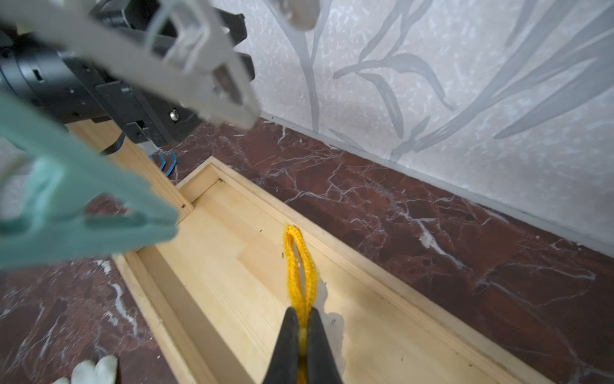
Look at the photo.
Give me the direct distance from the spot at (536, 29) to the spot at (481, 70). (Unit: millimetres) A rough figure will do. Answer in a sentence. distance from the spot at (536, 29) to the spot at (481, 70) is roughly 54 mm
Give me the range from the camera to the spot at (495, 72). (Unit: millimetres) A rough figure will do. Answer in a sentence. The depth of the spot at (495, 72) is 269 mm.
Depth of the spot at (119, 324) from the viewer? (Unit: millimetres) A rough figure will do. Answer in a sentence. By my estimate, the spot at (119, 324) is 345 mm from the camera.
For the log: distance between the spot at (468, 101) and the spot at (274, 76)? (Unit: millimetres) A rough figure will do. Answer in a sentence. The actual distance between the spot at (468, 101) and the spot at (274, 76) is close to 400 mm.
Between the spot at (481, 70) and the spot at (274, 76), which is nearer the lens? Answer in a sentence. Weighing the spot at (274, 76) against the spot at (481, 70) for camera distance, the nearer is the spot at (481, 70).
How far is the spot at (468, 101) from where the picture was taken? (Unit: millimetres) A rough figure will do. Answer in a sentence. The camera depth at the spot at (468, 101) is 306 mm.
whats closer to the camera the spot at (536, 29) or the spot at (228, 312)
Answer in a sentence. Of the spot at (536, 29) and the spot at (228, 312), the shallower in depth is the spot at (536, 29).
If you stretched a string from the spot at (495, 72) straight to the spot at (119, 324), how long would it be? (Unit: millimetres) A rough figure will do. Answer in a sentence. The spot at (495, 72) and the spot at (119, 324) sit about 635 mm from each other.
